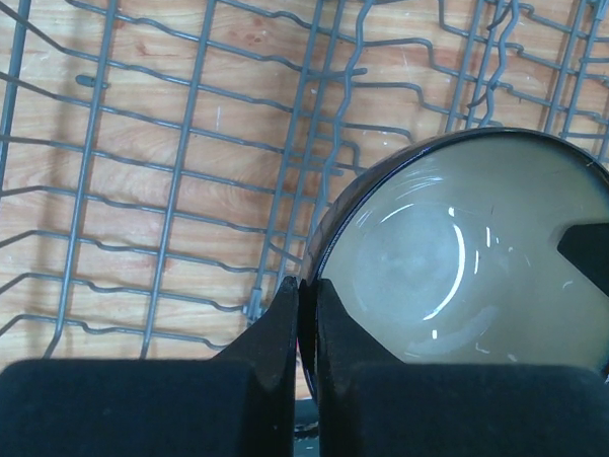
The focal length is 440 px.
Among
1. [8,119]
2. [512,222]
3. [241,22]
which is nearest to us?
[512,222]

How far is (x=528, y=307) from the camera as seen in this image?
0.584ft

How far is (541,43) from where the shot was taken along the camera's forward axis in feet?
1.11

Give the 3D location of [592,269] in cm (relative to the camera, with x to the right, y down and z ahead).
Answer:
(10.5, 1.5, 15.7)

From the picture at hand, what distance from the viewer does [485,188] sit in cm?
16.9

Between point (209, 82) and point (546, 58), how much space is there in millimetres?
261

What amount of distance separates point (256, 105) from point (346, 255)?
17.1cm

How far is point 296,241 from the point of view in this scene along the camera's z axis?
32.5 cm

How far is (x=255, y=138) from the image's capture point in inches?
12.07

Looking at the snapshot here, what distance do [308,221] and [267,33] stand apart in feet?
0.43

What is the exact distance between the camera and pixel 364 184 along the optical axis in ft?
0.43

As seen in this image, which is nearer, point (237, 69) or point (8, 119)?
point (8, 119)

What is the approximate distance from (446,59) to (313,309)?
266 mm

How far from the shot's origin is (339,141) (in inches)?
12.43

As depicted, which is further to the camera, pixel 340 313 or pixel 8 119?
pixel 8 119

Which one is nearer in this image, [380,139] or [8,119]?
[8,119]

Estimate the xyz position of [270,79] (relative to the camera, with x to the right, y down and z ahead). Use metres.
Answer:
(-0.024, -0.103, 0.302)

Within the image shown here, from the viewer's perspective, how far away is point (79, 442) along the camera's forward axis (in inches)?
1.21

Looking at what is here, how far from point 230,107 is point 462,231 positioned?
0.611 feet

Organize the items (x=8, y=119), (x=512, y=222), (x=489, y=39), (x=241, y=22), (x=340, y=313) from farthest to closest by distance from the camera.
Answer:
(x=489, y=39), (x=241, y=22), (x=8, y=119), (x=512, y=222), (x=340, y=313)

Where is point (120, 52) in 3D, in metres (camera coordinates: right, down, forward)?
(-0.119, -0.113, 0.282)

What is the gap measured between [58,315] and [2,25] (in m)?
0.19

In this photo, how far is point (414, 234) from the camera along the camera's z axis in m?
0.18
